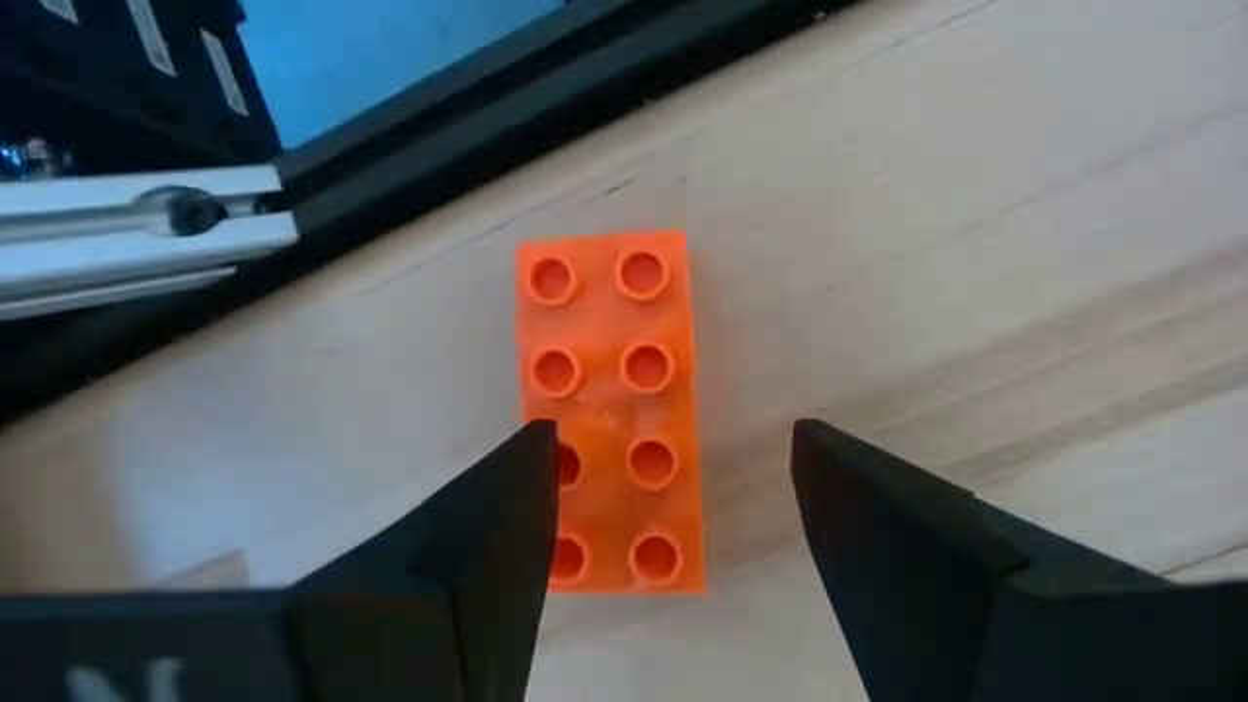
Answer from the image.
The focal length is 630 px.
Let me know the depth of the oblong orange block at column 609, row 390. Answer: about 10.7 cm
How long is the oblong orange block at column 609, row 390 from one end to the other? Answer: about 6.1 cm
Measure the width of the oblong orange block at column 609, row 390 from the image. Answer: about 3.0 cm
